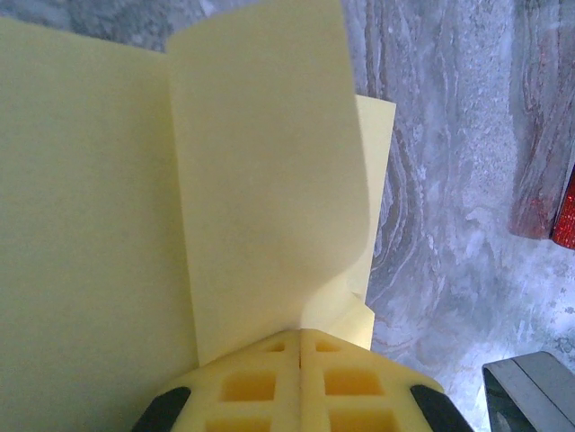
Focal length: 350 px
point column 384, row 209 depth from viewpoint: 0.11 metres
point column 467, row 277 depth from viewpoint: 0.19 metres
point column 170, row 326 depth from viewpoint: 0.07 metres
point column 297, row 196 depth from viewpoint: 0.07 metres
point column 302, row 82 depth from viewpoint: 0.07 metres
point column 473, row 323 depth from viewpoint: 0.22 metres
